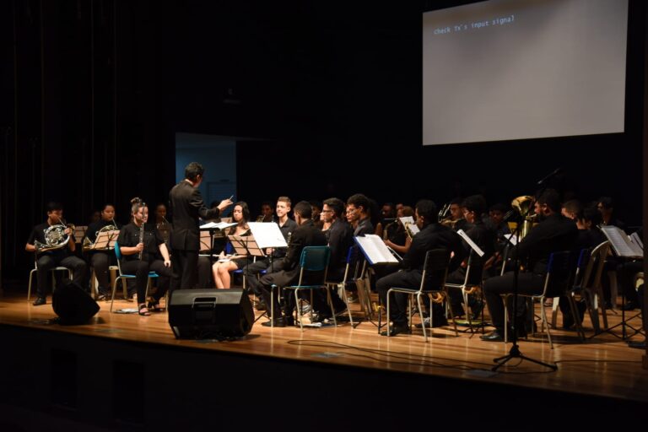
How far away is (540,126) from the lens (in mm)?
8844

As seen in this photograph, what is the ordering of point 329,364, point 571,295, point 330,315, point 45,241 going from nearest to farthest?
point 329,364 < point 571,295 < point 330,315 < point 45,241

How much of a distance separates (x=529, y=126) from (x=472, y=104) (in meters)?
0.79

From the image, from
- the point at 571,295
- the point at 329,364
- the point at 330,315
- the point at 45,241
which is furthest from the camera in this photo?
the point at 45,241

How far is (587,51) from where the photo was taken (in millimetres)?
8375

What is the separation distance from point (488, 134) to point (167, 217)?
5.43 meters

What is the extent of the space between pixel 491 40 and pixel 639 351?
15.2 feet

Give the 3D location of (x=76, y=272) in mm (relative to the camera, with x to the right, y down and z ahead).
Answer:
(-2962, 681, 9023)

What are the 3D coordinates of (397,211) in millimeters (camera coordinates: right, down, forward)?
(1011, -64, 10328)

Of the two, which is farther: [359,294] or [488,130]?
[488,130]

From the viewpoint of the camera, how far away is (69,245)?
9281 mm

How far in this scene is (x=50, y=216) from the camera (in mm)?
9156

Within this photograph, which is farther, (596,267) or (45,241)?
(45,241)

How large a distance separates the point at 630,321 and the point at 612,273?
983 millimetres

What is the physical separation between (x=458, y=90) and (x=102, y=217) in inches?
197

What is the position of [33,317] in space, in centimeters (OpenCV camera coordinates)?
(-295, 103, 765)

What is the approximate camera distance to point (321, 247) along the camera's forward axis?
22.6 ft

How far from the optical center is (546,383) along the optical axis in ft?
14.4

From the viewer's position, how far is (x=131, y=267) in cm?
840

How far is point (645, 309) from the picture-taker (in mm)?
5121

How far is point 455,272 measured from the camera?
7.34 metres

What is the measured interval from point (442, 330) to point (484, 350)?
46.6 inches

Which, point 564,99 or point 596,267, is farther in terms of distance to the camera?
point 564,99
